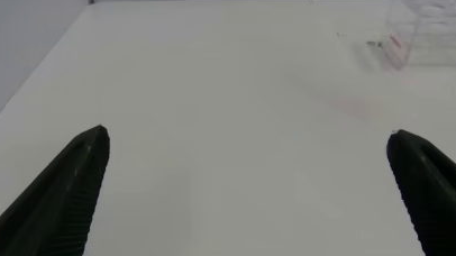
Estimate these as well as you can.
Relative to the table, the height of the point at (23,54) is 2.7 cm.
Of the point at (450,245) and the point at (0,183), the point at (450,245) is higher.
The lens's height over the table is 24.0 cm.
